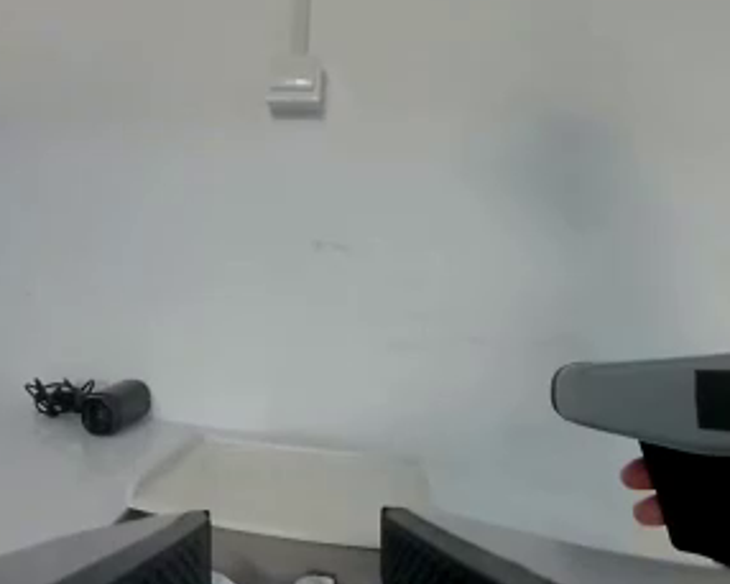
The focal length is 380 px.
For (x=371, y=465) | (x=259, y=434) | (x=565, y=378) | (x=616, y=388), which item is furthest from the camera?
(x=259, y=434)

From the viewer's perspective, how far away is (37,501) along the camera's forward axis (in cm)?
30.6

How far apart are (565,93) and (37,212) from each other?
987mm

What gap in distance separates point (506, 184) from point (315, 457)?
1.659 feet

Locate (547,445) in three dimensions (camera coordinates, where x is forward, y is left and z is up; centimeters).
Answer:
(60.0, -31.2, -25.0)

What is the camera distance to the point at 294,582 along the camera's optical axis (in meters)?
0.24

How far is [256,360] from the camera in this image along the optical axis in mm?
584

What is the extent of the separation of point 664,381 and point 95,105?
84.8 centimetres

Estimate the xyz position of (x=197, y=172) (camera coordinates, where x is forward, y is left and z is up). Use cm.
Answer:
(58.8, 27.0, 20.3)

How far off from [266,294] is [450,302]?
11.27 inches

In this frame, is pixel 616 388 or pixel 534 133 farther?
pixel 534 133

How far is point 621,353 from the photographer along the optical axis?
24.16 inches

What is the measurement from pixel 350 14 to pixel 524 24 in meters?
0.31

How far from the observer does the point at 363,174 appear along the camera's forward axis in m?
0.60

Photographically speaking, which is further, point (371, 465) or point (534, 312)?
point (534, 312)

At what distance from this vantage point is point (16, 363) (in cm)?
56.3

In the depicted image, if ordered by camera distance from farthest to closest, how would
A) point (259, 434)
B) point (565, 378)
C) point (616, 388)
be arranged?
point (259, 434), point (565, 378), point (616, 388)

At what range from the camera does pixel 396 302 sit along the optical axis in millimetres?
596

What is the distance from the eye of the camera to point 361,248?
1.956 feet

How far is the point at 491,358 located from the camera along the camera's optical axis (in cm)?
60.1

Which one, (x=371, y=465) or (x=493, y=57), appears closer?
(x=371, y=465)

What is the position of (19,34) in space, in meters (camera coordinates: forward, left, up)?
(0.579, 0.745, 0.612)
